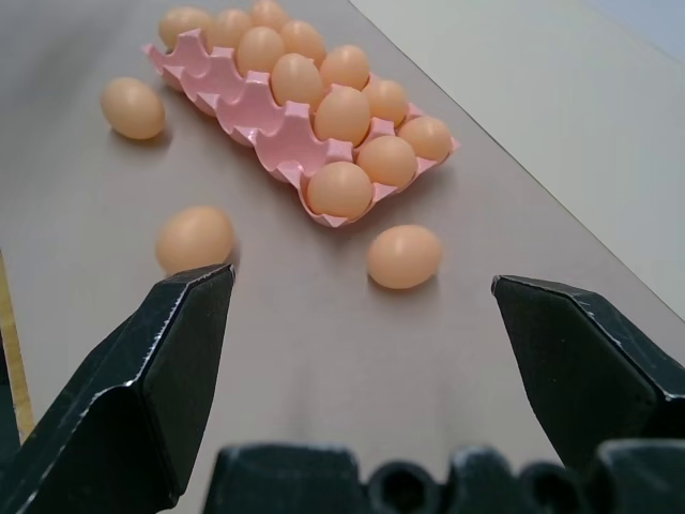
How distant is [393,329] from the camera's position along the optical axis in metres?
0.242

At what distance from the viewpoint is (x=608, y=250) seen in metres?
0.305

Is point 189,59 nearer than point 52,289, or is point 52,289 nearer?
point 52,289

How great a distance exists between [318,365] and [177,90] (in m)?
0.266

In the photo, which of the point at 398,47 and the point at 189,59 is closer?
the point at 189,59

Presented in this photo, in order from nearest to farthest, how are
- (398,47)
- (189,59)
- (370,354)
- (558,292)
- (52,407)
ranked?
1. (52,407)
2. (558,292)
3. (370,354)
4. (189,59)
5. (398,47)

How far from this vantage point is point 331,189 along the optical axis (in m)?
0.257

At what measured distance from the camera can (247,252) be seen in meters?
0.263

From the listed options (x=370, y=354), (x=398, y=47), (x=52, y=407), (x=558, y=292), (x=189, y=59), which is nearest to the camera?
(x=52, y=407)

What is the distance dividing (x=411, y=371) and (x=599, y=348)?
0.550 feet

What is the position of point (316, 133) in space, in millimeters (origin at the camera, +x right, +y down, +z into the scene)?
(-15, -88, 304)

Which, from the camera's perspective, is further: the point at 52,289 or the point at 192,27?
the point at 192,27

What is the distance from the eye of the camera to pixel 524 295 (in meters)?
0.088

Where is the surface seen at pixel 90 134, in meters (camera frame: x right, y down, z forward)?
(-0.180, -0.089, 0.305)

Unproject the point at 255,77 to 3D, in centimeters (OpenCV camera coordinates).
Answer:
(-6.2, -13.4, 31.7)

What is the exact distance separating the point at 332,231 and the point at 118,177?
15.0 centimetres

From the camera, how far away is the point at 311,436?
0.200 m

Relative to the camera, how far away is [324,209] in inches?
10.25

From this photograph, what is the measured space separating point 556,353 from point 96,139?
0.327 m

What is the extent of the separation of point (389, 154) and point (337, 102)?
0.188ft

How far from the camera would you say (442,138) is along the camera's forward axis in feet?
0.989

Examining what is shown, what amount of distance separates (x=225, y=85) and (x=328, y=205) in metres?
0.154

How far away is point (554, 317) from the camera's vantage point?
0.077 m
